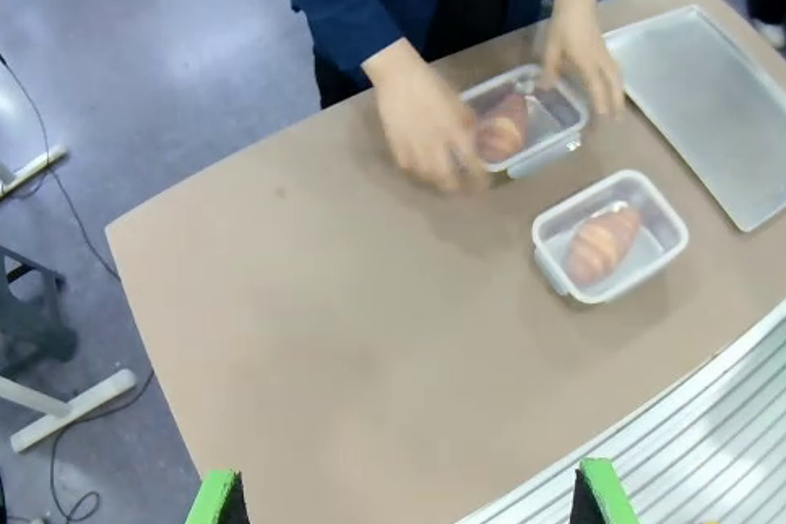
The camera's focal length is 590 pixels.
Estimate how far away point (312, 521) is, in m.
0.652
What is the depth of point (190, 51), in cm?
204.8
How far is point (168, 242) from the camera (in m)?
0.778
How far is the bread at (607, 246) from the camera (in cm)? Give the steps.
True size ≈ 6.9 cm
Opposite edges: (581, 224), (622, 259)
Size in pixels = sqrt((622 - 581)^2 + (259 - 224)^2) = 54 px
Distance from the camera = focal length * true size / size in pixels = 590 * 6.9 / 54 = 75.4 cm
